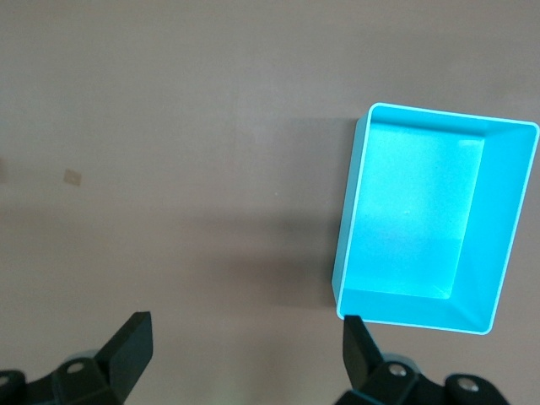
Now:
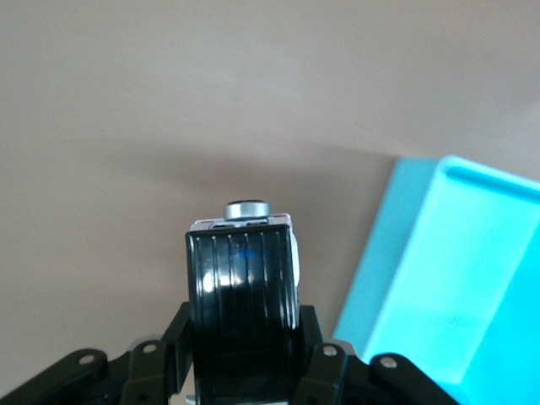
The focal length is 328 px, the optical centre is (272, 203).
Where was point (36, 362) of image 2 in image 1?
[126, 298]
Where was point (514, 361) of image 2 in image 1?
[479, 263]
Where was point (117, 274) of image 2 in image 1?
[173, 228]
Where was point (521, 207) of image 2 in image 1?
[464, 144]
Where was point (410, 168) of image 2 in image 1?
[361, 121]
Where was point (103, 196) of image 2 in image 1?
[160, 173]
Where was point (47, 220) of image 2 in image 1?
[127, 194]
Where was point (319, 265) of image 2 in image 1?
[313, 206]
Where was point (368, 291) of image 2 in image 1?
[347, 215]
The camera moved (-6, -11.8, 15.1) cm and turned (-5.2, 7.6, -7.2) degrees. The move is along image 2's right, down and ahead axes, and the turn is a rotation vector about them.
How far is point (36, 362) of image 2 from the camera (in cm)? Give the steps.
In image 1: (126, 298)
Lens distortion: small
Corrected for the turn = (126, 298) rotated by (5.2, -7.6, 7.2) degrees = (64, 250)
Disparity in y = 250 - 362 = -112 px
Pixels from centre = 250 - 203 = 47 px
Depth = (focal length × move down - pixels from centre × move ahead) / disparity = (328 × (-11.8) - 47 × 15.1) / (-112) = (-3870.4 - 709.7) / (-112) = -4580.1 / (-112) = 40.9 cm
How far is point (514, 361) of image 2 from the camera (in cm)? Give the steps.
In image 1: (479, 263)
Lens distortion: small
Corrected for the turn = (479, 263) rotated by (5.2, -7.6, 7.2) degrees = (414, 250)
Disparity in y = 250 - 361 = -111 px
Pixels from centre = 250 - 203 = 47 px
Depth = (focal length × move down - pixels from centre × move ahead) / disparity = (328 × (-11.8) - 47 × 15.1) / (-111) = (-3870.4 - 709.7) / (-111) = -4580.1 / (-111) = 41.3 cm
